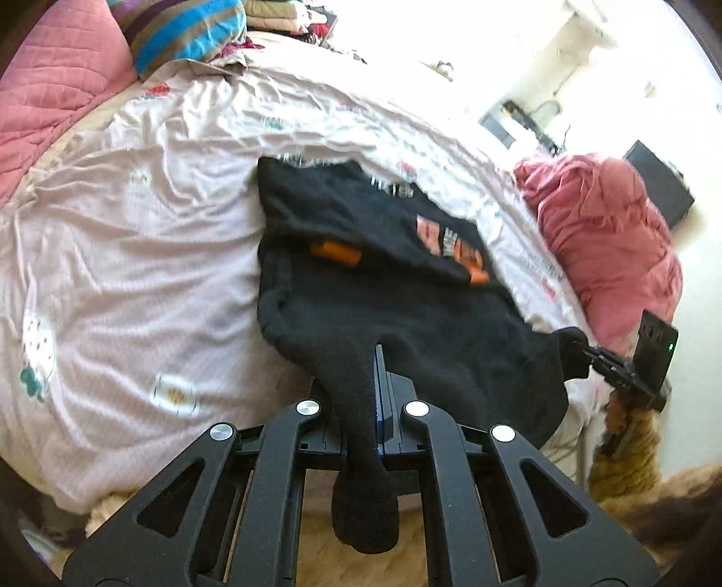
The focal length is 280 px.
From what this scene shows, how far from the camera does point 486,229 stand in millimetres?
575

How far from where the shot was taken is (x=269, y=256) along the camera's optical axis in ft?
0.80

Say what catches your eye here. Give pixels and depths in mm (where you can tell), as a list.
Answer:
- black garment (397,312): 281 mm
- pale floral bedspread (136,253): 185 mm
- crumpled pink cover (605,239)

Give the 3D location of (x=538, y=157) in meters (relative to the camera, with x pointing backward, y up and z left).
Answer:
(-1.061, 0.649, -0.882)

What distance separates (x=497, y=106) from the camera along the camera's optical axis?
2.45 m

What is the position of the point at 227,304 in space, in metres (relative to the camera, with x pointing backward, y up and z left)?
(-0.202, -0.013, 0.105)

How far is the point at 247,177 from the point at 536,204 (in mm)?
1074

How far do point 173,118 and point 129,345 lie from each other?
1.119 feet

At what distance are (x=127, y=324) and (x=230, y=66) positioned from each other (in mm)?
664

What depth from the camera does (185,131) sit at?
294mm

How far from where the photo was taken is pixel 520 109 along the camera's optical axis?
2406 mm

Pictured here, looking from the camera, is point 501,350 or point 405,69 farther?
point 405,69

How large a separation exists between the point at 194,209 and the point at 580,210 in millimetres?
968

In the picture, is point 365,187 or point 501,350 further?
point 365,187

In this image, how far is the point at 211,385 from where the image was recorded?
160 mm

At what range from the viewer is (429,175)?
1.948ft

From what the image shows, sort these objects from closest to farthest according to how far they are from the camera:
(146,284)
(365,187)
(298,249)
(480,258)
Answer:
(146,284) → (298,249) → (365,187) → (480,258)

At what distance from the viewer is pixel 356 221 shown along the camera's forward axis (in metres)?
0.31
